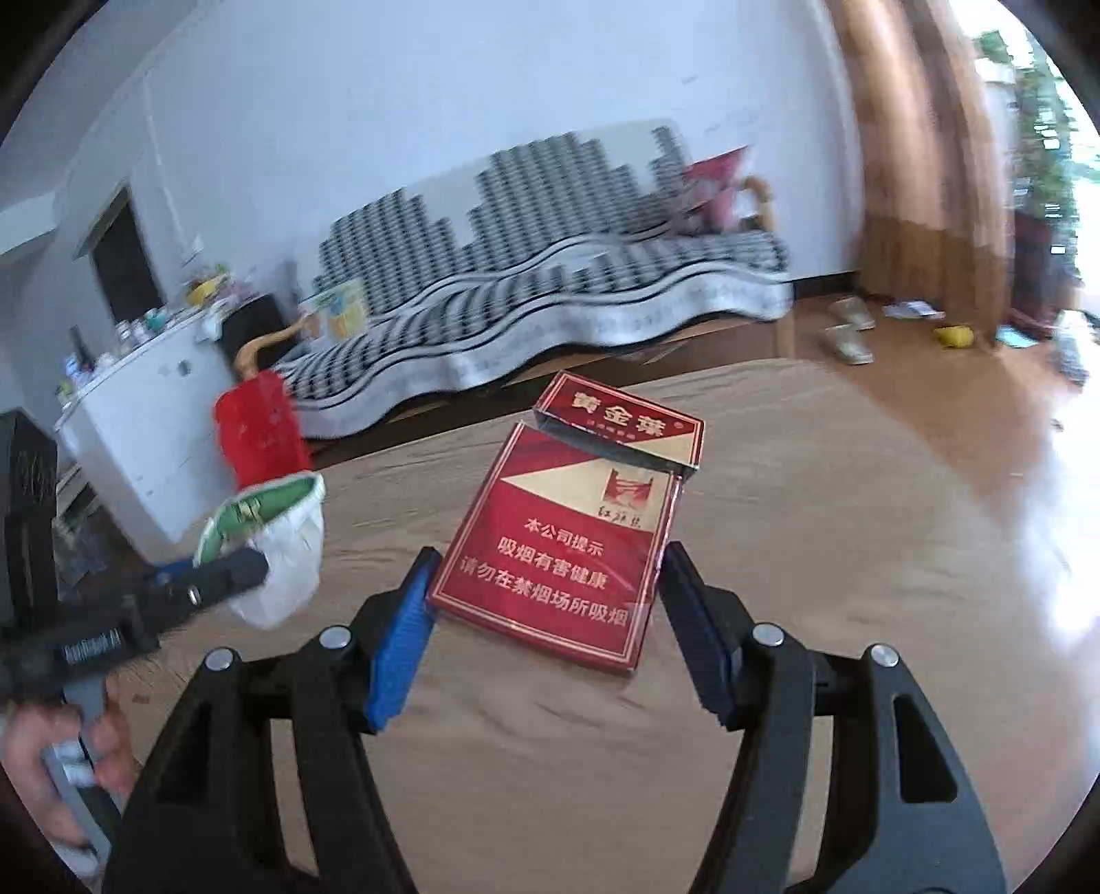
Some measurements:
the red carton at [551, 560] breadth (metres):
0.055
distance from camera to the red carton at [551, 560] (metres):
0.108
